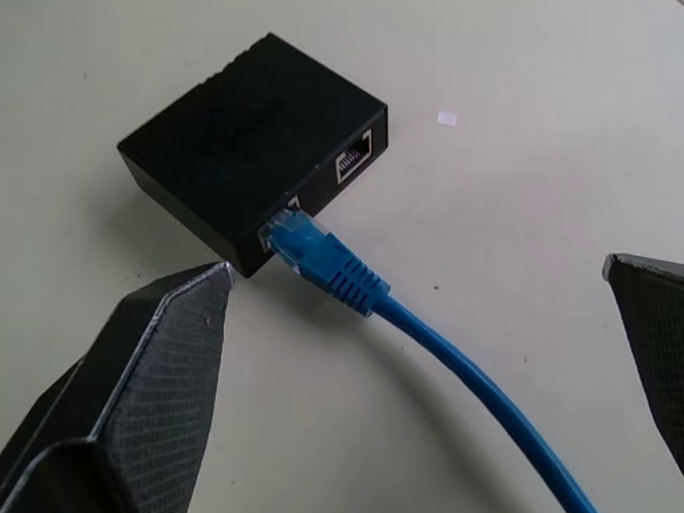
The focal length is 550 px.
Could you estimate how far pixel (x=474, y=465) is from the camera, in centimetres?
About 13.0 centimetres from the camera.
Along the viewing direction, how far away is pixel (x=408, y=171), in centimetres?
It's roughly 17.1 centimetres from the lens.
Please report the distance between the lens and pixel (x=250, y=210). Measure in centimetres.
I'd say 14.8 centimetres.
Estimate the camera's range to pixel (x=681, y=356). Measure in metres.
Approximately 0.075 metres.
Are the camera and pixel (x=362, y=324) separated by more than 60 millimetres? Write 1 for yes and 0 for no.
1
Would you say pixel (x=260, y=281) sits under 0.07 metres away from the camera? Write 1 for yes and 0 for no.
0
